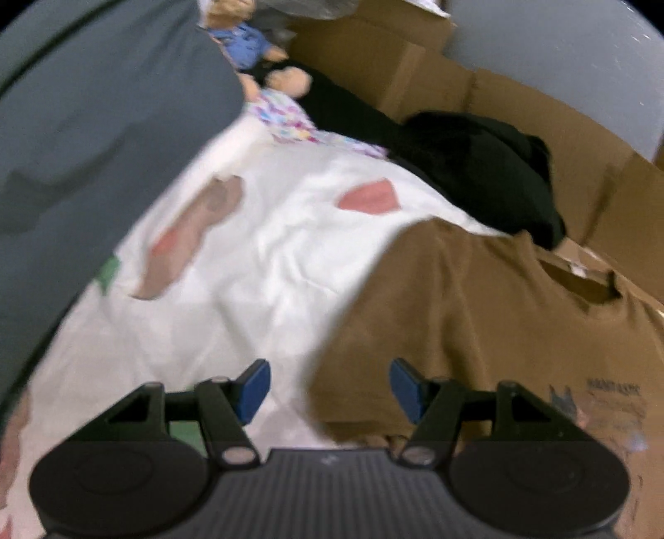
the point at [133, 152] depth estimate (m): 0.23
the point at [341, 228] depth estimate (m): 0.30
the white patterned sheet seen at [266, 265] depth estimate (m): 0.28
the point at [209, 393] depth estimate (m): 0.08
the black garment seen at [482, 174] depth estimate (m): 0.35
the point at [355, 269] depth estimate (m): 0.28
